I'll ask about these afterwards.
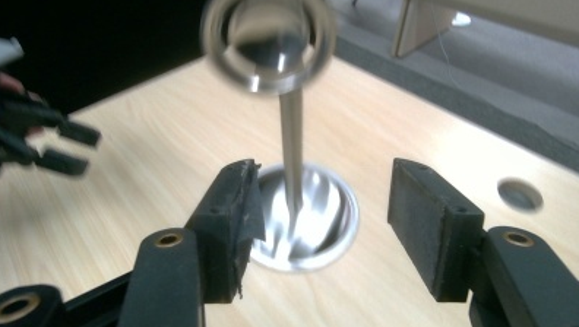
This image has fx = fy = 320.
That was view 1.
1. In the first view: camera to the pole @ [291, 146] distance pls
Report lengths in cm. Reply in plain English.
Roughly 28.4 cm.
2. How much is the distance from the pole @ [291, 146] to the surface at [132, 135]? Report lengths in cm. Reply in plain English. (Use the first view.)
Roughly 29.9 cm.
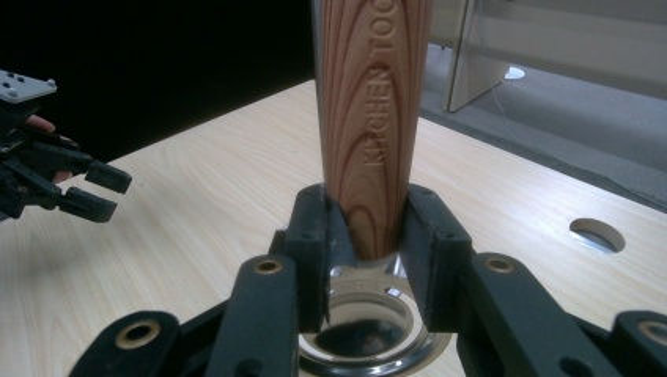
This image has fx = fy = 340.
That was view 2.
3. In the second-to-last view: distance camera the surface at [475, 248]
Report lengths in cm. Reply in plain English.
I'd say 6.9 cm.
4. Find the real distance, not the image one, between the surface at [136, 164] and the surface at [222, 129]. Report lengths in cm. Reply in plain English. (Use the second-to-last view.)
Roughly 12.6 cm.
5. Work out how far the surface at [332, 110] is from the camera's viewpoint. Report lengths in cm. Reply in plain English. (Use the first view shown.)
The camera is 49.2 cm from the surface at [332, 110].
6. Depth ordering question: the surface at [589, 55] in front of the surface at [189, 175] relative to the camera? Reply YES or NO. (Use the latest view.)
NO
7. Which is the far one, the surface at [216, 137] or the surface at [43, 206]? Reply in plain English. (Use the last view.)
The surface at [216, 137] is the farther one.
